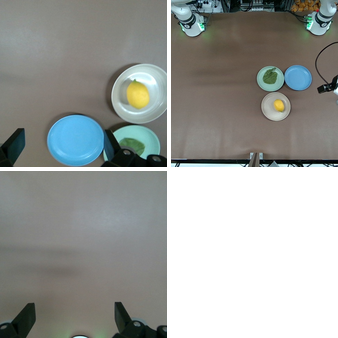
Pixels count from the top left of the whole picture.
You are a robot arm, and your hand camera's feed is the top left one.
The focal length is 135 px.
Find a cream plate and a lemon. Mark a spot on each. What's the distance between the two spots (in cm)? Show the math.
Cream plate: pixel (161, 104), depth: about 44.6 cm
Lemon: pixel (137, 95), depth: about 39.7 cm
Gap across the image: about 10.8 cm
Depth gap = 44.6 - 39.7 = 4.9 cm
Total distance = sqrt(gap across the image^2 + depth gap^2) = sqrt(10.8^2 + 4.9^2) = 11.9 cm
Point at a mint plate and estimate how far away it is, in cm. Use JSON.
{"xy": [151, 135], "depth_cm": 46.7}
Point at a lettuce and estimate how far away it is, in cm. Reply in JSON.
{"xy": [133, 144], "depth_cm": 48.1}
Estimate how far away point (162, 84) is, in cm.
43.5
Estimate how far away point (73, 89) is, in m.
0.46
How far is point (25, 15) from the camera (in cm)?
41.1
